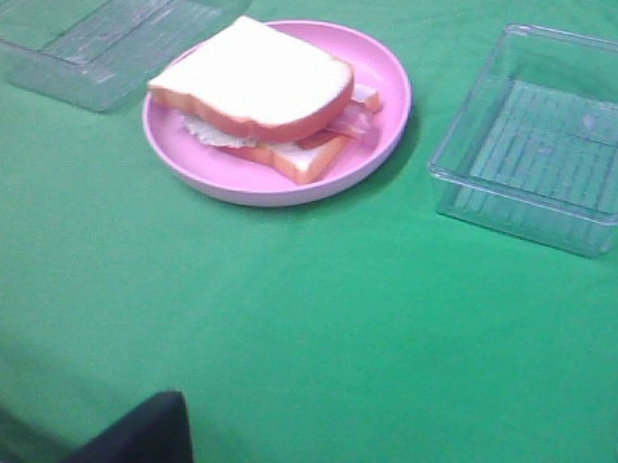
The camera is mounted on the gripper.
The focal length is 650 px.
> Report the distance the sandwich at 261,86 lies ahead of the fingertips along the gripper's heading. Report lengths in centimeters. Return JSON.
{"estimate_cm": 39.5}
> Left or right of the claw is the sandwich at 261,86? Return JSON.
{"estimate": "left"}
